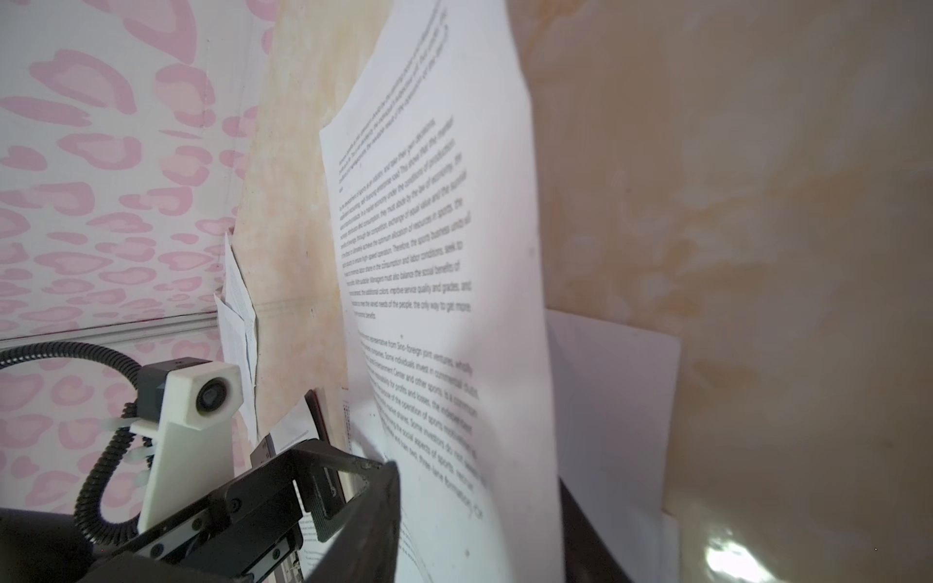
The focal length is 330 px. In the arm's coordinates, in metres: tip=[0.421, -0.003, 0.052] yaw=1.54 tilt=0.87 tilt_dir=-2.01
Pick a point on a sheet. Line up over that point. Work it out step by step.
Sheet: pixel (613, 365)
Spot straight below the gripper: (542, 423)
Gap right in the image ≈ 0.024 m
Gap up in the image ≈ 0.028 m
Image right, in the arm's axes = (cos(yaw), sin(yaw)) = (cos(1.54), sin(1.54)) = (0.031, 1.000)
Image up, in the arm's axes = (-sin(yaw), cos(yaw)) = (-1.000, 0.031)
Move = gap right × image right + gap up × image up = 0.024 × (0.031, 1.000) + 0.028 × (-1.000, 0.031) = (-0.027, 0.025) m
Target = tip + move = (0.421, -0.003) + (-0.027, 0.025) = (0.394, 0.022) m
Distance to move = √((-0.027)² + 0.025²) = 0.037 m
Lined up before the move (within 0.02 m)? 0.037 ≥ 0.02, so no
